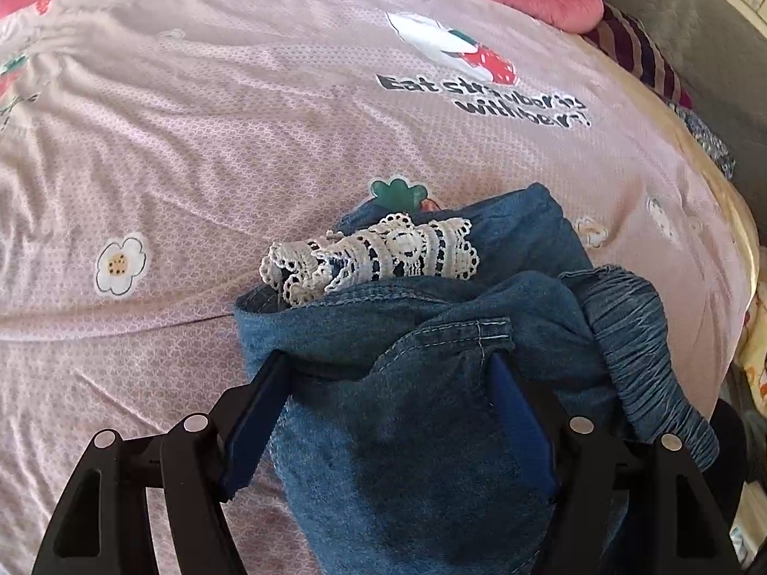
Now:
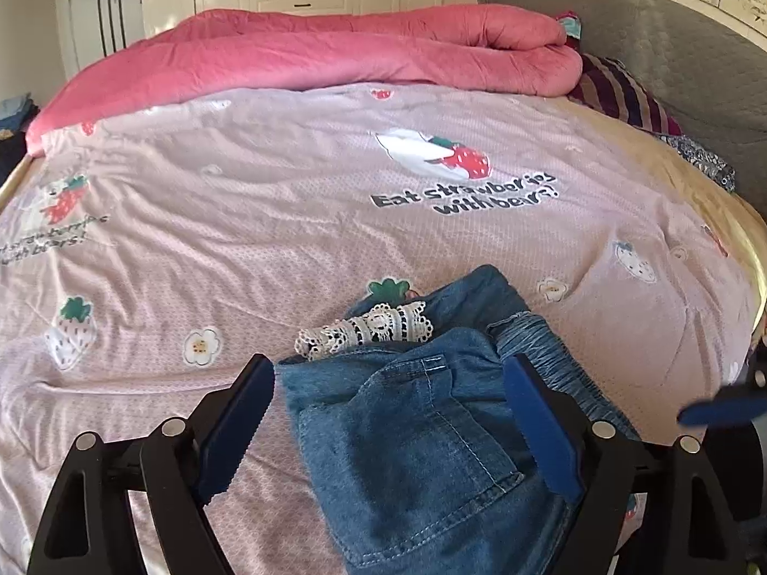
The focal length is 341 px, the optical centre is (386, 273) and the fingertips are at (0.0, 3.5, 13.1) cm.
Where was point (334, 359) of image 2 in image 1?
[336, 309]
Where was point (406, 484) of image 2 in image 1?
[450, 520]
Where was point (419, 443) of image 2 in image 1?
[473, 452]
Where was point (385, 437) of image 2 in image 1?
[417, 444]
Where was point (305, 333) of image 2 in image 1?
[279, 249]
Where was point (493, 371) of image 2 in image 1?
[575, 348]
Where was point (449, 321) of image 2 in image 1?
[496, 254]
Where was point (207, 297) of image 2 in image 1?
[136, 188]
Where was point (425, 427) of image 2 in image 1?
[479, 427]
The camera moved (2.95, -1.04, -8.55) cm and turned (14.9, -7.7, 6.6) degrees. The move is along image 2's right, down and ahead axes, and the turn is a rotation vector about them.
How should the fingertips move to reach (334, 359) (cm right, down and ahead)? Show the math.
In image 1: (336, 309)
Lens distortion: small
Without the rotation = (336, 309) rotated by (-14.9, 7.7, -6.6) degrees = (391, 406)
Disparity in x = 391 - 334 = 57 px
Pixels from centre = 391 - 386 = 5 px
Depth = (focal length * move right - pixels from centre * move ahead) / disparity = (341 * 2.95 - 5 * (-8.55)) / 57 = (1005.95 - (-42.75)) / 57 = 1048.7 / 57 = 18.4 cm
Right of the camera ≈ -2.9 cm
Down from the camera ≈ 4.8 cm
From the fingertips = (right, down, depth) - fingertips = (-2.9, 4.8, 18.4) - (0.0, 3.5, 13.1) = (-2.9, 1.3, 5.3) cm
If I closed now, would that point be between the fingertips? no
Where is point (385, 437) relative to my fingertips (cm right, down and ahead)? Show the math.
In image 1: (417, 444)
Lens distortion: large, but it has little effect on this depth
Without the rotation = (417, 444) rotated by (-14.9, 7.7, -6.6) degrees = (505, 573)
Disparity in y = 573 - 437 = 136 px
Pixels from centre = 573 - 273 = 300 px
Depth = (focal length * move down - pixels from centre * move ahead) / disparity = (341 * (-1.04) - 300 * (-8.55)) / 136 = (-354.64 - (-2565)) / 136 = 2210.36 / 136 = 16.3 cm
Right of the camera ≈ -0.1 cm
Down from the camera ≈ 8.6 cm
From the fingertips = (right, down, depth) - fingertips = (-0.1, 8.6, 16.3) - (0.0, 3.5, 13.1) = (-0.1, 5.1, 3.2) cm
If I closed now, would that point be between the fingertips? no
